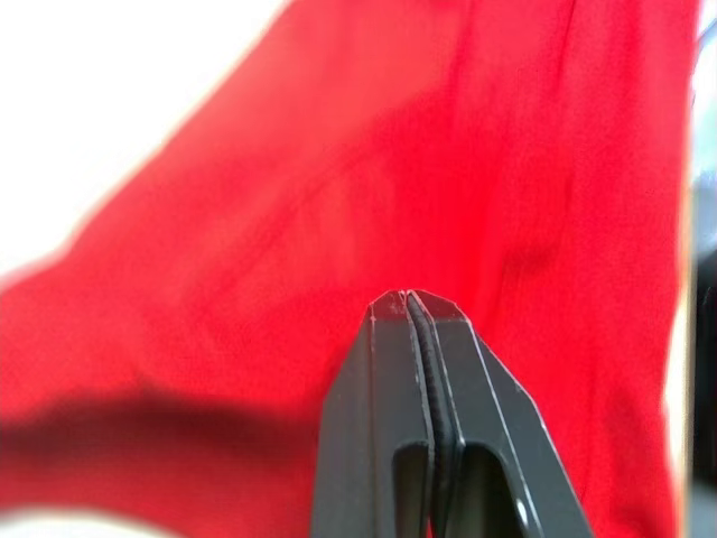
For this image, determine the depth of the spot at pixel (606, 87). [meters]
0.164

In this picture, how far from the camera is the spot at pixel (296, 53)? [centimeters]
15.5

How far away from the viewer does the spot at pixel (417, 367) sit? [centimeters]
6.5

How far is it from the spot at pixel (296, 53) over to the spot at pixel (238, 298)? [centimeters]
9.7

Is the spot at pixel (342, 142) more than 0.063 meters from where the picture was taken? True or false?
True

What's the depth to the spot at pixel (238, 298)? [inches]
4.1

